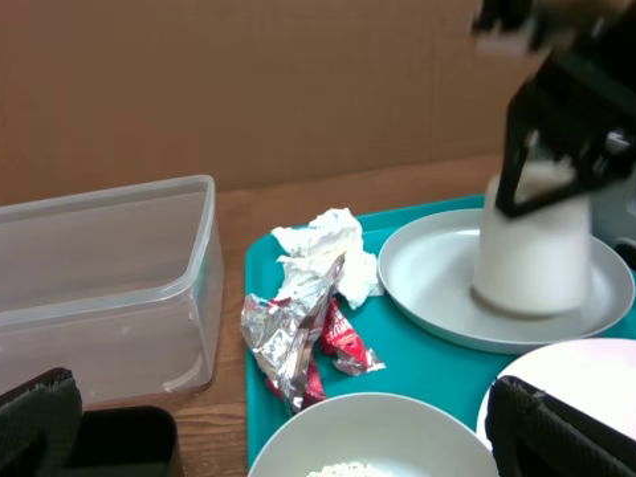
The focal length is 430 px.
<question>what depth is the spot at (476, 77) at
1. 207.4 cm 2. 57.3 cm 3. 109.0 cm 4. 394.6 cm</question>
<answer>2. 57.3 cm</answer>
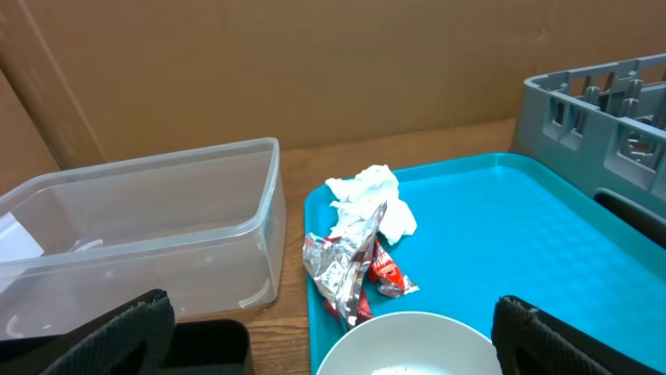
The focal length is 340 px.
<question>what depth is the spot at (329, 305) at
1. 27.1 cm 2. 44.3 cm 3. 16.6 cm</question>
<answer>1. 27.1 cm</answer>
